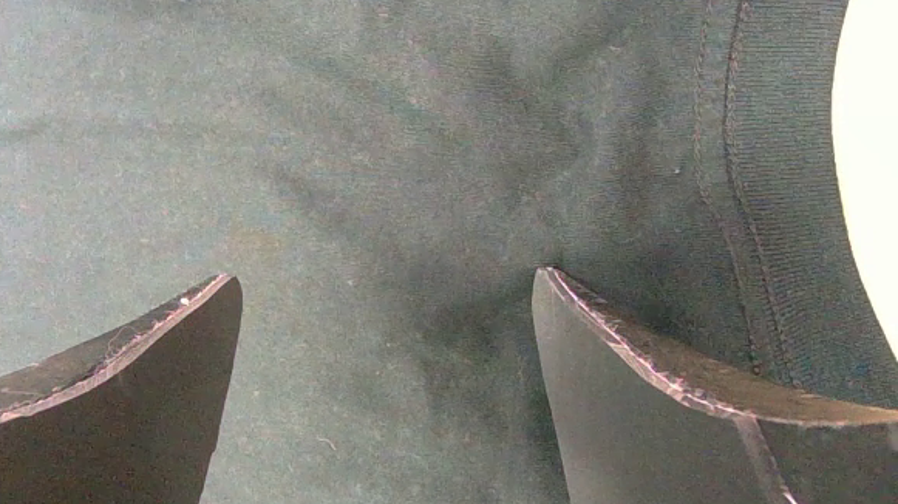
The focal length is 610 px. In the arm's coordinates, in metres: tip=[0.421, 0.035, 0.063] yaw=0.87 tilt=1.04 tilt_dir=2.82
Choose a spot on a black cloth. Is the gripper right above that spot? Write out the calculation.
Black cloth: at (374, 64)
Going straight down, the gripper lands at: (449, 277)
Error right in the image ≈ -0.023 m
Error up in the image ≈ 0.067 m
Image right, in the arm's axes = (cos(yaw), sin(yaw)) = (cos(0.87), sin(0.87)) = (0.645, 0.764)
Image up, in the arm's axes = (-sin(yaw), cos(yaw)) = (-0.764, 0.645)
Move = error right * image right + error up * image up = -0.023 * (0.645, 0.764) + 0.067 * (-0.764, 0.645) = (-0.066, 0.026) m
New position = tip + move = (0.421, 0.035) + (-0.066, 0.026) = (0.355, 0.061) m
Distance to move = sqrt((-0.066)^2 + 0.026^2) = 0.071 m
Lined up (within 0.02 m)? 0.071 >= 0.02, so no
